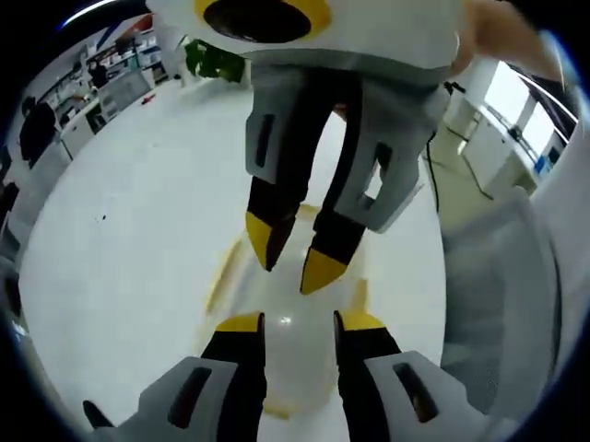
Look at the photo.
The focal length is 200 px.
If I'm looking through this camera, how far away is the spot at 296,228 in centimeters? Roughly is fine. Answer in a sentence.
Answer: The distance from the camera to the spot at 296,228 is 25 centimetres.
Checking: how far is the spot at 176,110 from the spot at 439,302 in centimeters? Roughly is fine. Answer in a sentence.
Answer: The actual distance between the spot at 176,110 and the spot at 439,302 is close to 76 centimetres.
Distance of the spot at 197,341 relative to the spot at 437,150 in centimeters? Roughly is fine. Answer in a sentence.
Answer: A straight line from the spot at 437,150 to the spot at 197,341 would be 290 centimetres long.
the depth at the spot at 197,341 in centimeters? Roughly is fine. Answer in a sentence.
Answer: The spot at 197,341 lies at roughly 16 centimetres from the camera.
